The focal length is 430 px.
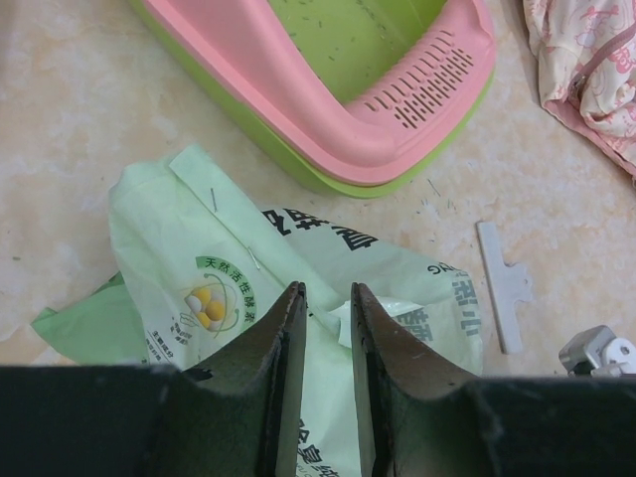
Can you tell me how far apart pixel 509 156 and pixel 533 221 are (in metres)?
0.087

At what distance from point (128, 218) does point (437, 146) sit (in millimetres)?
281

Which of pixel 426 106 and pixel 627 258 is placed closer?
pixel 426 106

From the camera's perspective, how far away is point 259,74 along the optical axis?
0.313 meters

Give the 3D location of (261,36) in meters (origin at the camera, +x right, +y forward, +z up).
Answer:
(-0.038, 0.294, 0.138)

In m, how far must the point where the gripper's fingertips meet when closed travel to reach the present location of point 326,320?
0.062

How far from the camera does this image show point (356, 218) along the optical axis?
1.437ft

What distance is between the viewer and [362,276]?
231 millimetres

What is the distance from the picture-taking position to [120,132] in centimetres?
37.1

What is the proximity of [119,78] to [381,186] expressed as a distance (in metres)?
0.249

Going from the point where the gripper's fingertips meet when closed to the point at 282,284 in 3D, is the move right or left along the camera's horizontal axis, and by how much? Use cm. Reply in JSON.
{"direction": "left", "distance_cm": 2.0}

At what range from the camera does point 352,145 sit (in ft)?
1.076

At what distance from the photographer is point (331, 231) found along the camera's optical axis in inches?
10.00

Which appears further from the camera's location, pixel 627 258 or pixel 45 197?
pixel 627 258

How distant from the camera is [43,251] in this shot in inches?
13.06

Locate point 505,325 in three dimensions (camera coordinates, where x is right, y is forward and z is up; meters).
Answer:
(0.208, 0.471, -0.097)

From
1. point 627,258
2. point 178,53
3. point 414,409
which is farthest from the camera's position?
point 627,258

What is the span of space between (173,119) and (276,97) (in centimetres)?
12.3

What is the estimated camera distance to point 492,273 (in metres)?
0.479

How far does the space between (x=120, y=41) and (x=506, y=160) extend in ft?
1.464

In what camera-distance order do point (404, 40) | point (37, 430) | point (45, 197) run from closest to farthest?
1. point (37, 430)
2. point (45, 197)
3. point (404, 40)

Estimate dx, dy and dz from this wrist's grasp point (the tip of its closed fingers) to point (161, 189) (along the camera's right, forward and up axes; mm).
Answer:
(-75, 49, 42)

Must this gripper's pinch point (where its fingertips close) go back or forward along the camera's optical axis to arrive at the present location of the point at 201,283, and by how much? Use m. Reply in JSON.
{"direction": "forward", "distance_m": 0.050}

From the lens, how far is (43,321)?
1.051ft

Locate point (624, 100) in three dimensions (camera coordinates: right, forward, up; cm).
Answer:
(40.4, 55.0, 18.1)

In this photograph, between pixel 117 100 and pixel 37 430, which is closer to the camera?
pixel 37 430

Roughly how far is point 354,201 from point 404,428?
0.380 meters
